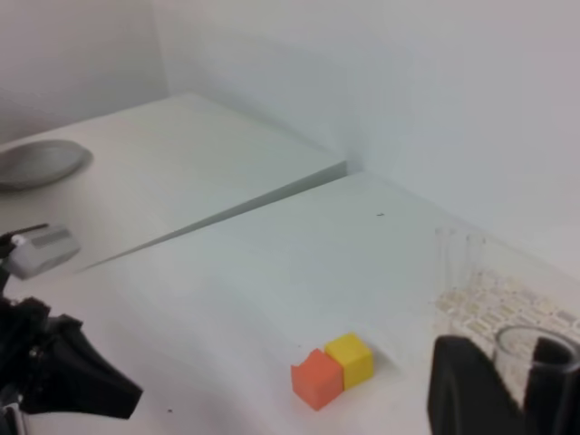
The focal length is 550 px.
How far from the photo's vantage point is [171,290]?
681 millimetres

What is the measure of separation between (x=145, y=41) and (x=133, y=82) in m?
0.12

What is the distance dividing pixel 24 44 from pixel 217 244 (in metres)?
0.94

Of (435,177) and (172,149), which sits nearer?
(435,177)

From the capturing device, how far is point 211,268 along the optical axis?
2.341 ft

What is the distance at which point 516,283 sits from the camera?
62.3cm

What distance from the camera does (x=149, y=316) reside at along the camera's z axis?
64.1cm

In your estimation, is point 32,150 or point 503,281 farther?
point 32,150

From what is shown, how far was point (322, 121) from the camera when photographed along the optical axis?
1.01 m

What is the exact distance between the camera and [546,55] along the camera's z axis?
589mm

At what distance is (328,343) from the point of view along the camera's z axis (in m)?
0.53

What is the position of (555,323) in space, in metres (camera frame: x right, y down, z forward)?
(0.270, 0.089, 0.546)

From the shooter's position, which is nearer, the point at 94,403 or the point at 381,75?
the point at 94,403

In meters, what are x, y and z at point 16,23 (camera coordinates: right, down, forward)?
(-0.633, -0.506, 1.334)

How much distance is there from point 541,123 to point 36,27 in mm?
1217

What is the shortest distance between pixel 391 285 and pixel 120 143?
0.70 meters

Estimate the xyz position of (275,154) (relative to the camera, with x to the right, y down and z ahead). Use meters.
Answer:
(-0.008, -0.148, 1.027)

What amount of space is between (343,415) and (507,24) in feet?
1.50

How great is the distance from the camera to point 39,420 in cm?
52.6

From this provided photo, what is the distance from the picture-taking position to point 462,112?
2.354ft

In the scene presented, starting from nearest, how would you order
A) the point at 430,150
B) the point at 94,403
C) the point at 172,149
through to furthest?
the point at 94,403
the point at 430,150
the point at 172,149

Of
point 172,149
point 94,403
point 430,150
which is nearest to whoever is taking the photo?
point 94,403

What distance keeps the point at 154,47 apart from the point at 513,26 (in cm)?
114.5
